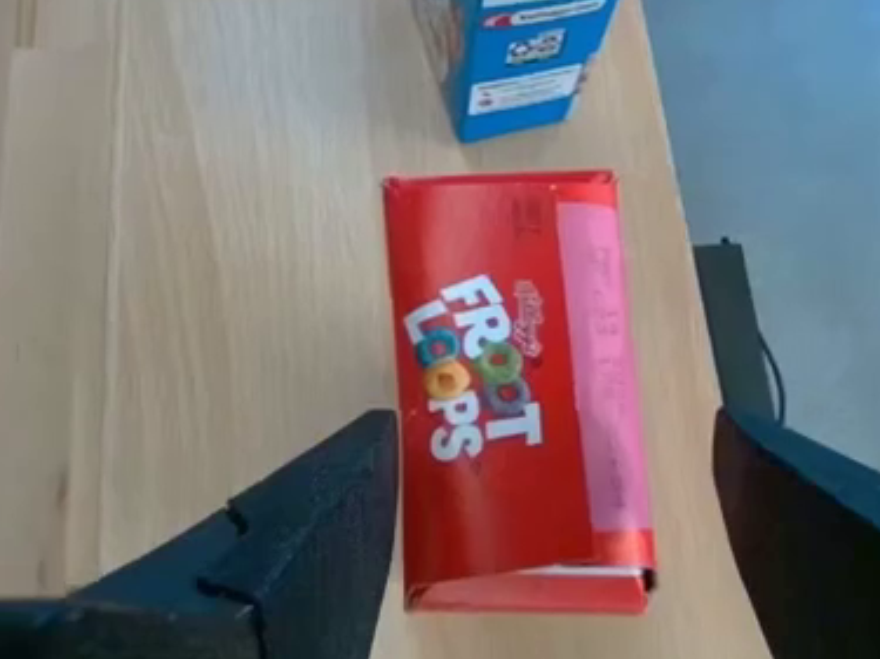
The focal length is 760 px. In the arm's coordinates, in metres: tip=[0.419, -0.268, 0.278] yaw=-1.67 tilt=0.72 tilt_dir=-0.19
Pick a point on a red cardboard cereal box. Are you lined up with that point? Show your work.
Red cardboard cereal box: at (522, 451)
Spot straight below the gripper: (558, 444)
Error right in the picture ≈ -0.006 m
Error up in the picture ≈ -0.002 m
Picture right, in the arm's axes = (cos(yaw), sin(yaw)) = (cos(-1.67), sin(-1.67)) = (-0.099, -0.995)
Picture up, in the arm's axes = (-sin(yaw), cos(yaw)) = (0.995, -0.099)
Move = error right * picture right + error up * picture up = -0.006 * (-0.099, -0.995) + (-0.002) * (0.995, -0.099) = (-0.001, 0.006) m
Goal = tip + move = (0.419, -0.268) + (-0.001, 0.006) = (0.418, -0.262) m
Length of the move = sqrt((-0.001)^2 + 0.006^2) = 0.006 m
Lined up (within 0.02 m)? 0.006 < 0.02, so yes
